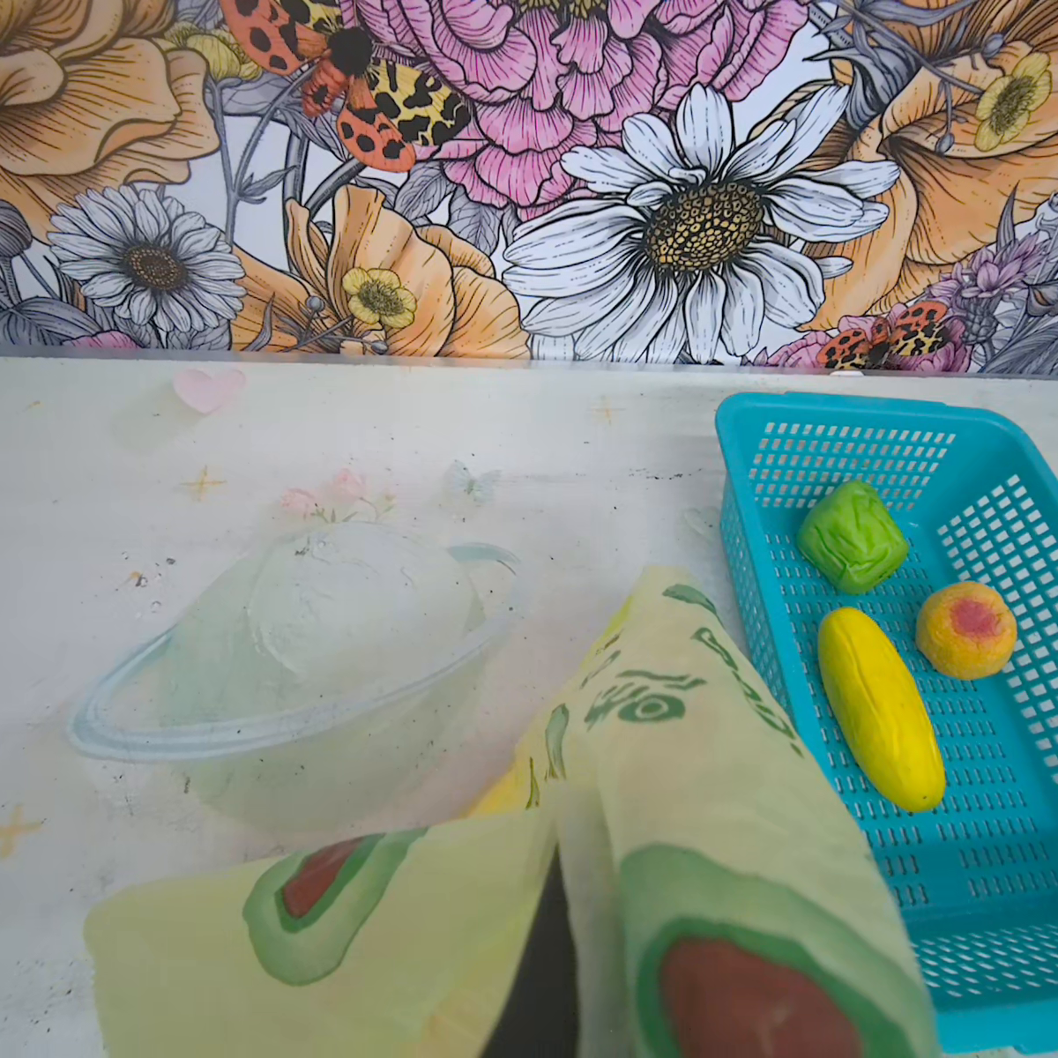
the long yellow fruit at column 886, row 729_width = 53 mm
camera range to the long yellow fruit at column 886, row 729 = 374 mm
